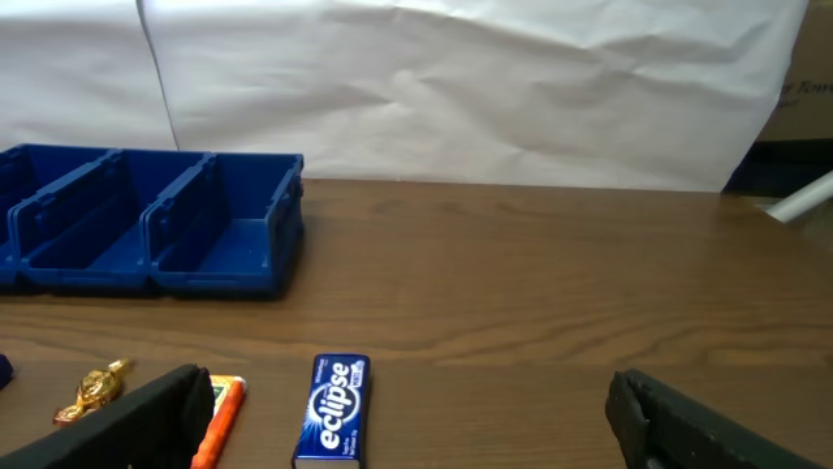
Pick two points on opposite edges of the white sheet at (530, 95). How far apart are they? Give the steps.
Actual span ~ 79.9 cm
Endpoints: (167, 95), (777, 95)
Span in pixels = 777 - 167 = 610 px
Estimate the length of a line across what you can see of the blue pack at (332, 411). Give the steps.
Actual span ~ 3.5 cm
Endpoints: (306, 409), (365, 414)
Span in pixels = sqrt((365 - 306)**2 + (414 - 409)**2) = 59 px
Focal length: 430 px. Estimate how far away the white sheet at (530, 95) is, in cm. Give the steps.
Distance from the camera = focal length * actual span / span in pixels = 430 * 79.9 / 610 = 56.3 cm
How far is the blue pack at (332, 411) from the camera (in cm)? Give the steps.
Distance from the camera = focal length * actual span / span in pixels = 430 * 3.5 / 59 = 25.5 cm
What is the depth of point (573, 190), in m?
0.623
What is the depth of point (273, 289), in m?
0.358
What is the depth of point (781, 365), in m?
0.341
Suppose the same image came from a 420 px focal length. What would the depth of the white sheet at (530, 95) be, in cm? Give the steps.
Distance from the camera = focal length * actual span / span in pixels = 420 * 79.9 / 610 = 55.0 cm
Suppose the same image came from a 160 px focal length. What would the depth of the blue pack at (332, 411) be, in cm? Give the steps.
Distance from the camera = focal length * actual span / span in pixels = 160 * 3.5 / 59 = 9.5 cm
